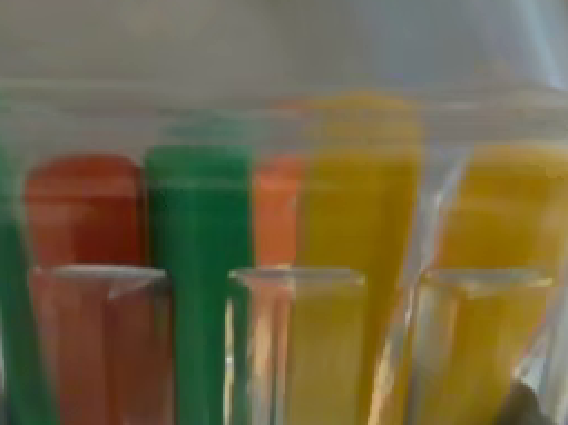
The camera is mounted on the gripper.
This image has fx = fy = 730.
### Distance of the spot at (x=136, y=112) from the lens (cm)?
25.4

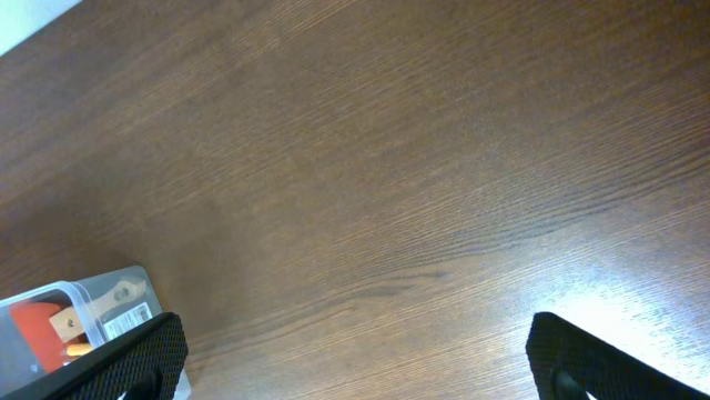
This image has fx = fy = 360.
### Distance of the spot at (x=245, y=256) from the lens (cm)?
38.8

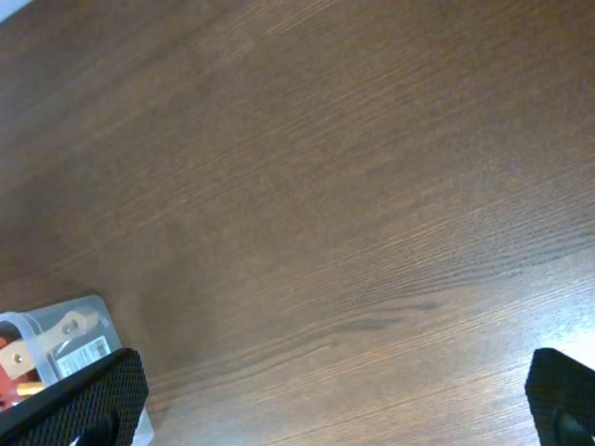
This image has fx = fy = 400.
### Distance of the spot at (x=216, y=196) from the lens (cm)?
38.7

